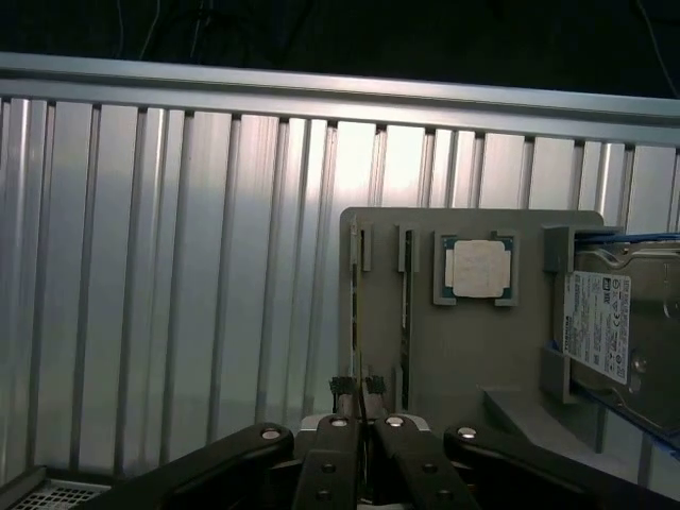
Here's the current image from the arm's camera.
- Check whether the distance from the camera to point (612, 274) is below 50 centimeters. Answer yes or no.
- Yes.
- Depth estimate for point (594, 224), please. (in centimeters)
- 32.4 centimeters.
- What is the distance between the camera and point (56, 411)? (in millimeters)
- 355 millimeters.
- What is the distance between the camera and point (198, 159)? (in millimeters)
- 347 millimeters.
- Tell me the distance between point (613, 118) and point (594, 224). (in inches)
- 3.5 inches.
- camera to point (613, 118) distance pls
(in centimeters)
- 33.4 centimeters.
